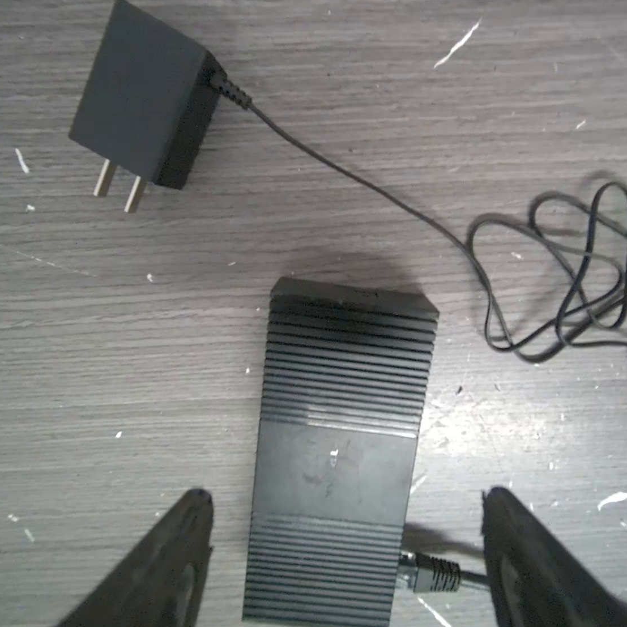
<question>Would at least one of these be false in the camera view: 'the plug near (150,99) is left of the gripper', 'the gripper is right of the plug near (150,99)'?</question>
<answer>No.</answer>
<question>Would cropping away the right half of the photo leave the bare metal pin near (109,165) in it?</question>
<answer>Yes.</answer>
